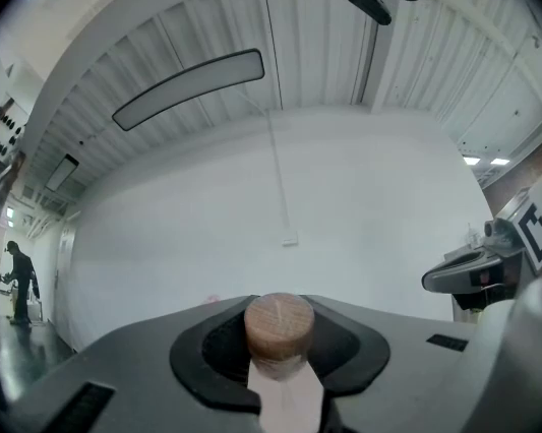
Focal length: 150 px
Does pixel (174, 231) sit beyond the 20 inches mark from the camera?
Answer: yes
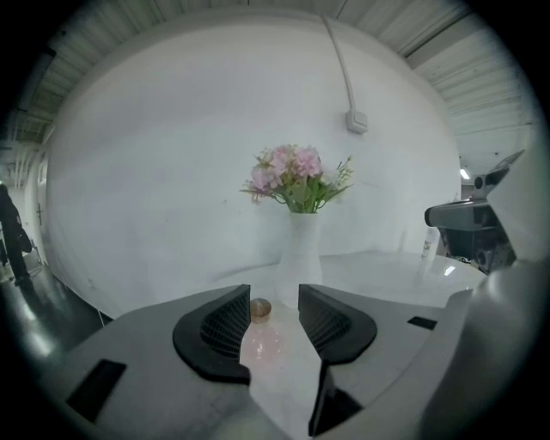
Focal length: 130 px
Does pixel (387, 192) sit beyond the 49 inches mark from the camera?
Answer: no
